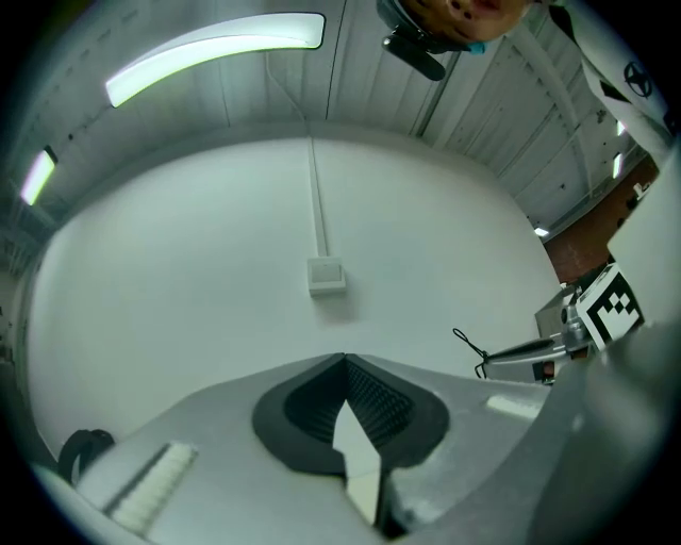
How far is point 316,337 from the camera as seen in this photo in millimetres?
346

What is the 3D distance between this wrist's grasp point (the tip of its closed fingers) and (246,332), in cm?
32.2

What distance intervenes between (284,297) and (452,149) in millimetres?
1947

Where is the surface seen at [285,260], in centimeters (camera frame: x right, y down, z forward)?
(-15.0, -3.8, 40.9)

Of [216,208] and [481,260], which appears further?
[481,260]

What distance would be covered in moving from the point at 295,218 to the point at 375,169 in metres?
0.466

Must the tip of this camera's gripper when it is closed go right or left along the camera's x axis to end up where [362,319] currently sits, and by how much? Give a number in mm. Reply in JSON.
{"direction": "right", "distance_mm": 39}

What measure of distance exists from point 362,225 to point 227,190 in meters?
0.517

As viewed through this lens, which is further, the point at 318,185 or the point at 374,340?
the point at 318,185

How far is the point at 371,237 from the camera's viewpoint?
0.481 metres

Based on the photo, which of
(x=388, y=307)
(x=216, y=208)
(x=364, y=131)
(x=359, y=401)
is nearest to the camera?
(x=359, y=401)

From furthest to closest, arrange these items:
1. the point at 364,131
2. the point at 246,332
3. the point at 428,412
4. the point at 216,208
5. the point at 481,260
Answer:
1. the point at 364,131
2. the point at 481,260
3. the point at 216,208
4. the point at 246,332
5. the point at 428,412

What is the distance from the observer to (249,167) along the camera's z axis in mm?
549

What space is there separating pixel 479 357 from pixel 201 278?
841 mm

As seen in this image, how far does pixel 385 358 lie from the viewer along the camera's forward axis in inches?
13.75

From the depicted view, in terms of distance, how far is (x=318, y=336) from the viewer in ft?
1.140

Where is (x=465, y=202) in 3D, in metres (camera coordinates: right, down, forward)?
(0.665, -0.390, 0.707)

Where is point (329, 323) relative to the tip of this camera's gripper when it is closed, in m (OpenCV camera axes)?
(-0.039, 0.059, 0.254)

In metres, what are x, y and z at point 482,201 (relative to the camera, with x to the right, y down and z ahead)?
(0.885, -0.463, 0.779)

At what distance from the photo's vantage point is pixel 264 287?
37.1cm

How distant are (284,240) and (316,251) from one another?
0.323 feet

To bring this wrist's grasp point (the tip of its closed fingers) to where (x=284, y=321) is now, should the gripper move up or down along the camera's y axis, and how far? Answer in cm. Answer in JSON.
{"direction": "down", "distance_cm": 5.5}

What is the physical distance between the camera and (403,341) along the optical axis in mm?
371

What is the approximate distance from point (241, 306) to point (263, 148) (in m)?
0.764

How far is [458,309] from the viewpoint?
1.420 ft

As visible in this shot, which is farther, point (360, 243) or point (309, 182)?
point (309, 182)

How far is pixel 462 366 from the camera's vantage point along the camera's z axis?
362 mm
